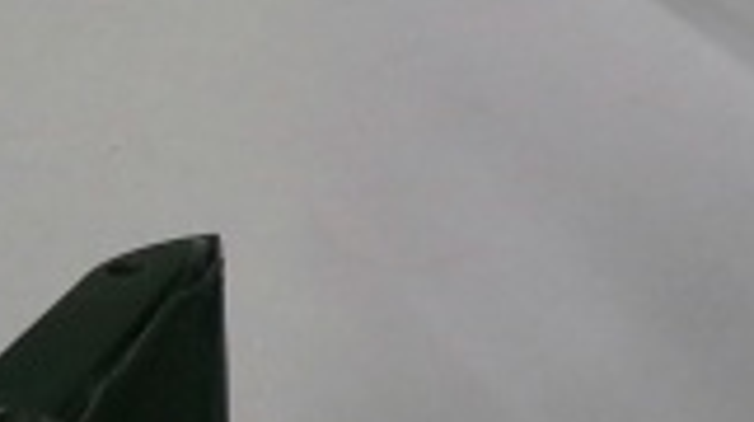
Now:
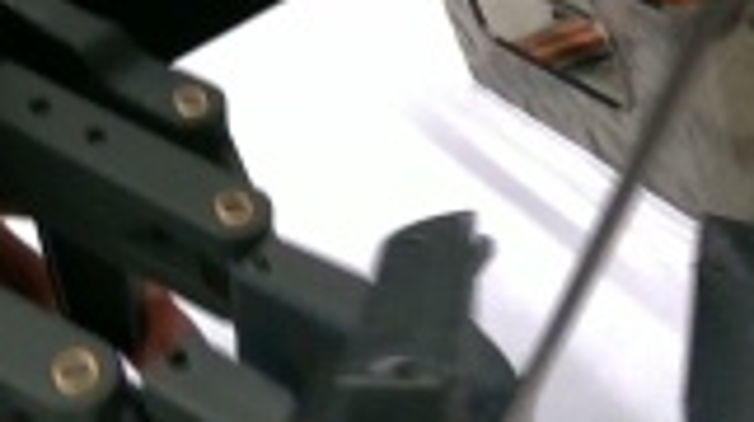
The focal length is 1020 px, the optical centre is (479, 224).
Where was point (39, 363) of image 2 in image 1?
out of view
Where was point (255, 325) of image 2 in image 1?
moved
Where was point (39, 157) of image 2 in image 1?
out of view
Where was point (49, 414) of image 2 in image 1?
out of view
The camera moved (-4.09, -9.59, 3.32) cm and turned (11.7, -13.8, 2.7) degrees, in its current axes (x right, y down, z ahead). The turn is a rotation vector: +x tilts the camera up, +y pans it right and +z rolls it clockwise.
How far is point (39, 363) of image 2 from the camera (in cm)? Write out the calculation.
Match in image 1: out of view, so can't triangulate
Estimated depth ≈ 12.8 cm
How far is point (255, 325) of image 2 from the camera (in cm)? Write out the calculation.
Match in image 1: it moved, so can't triangulate
Estimated depth ≈ 14.5 cm
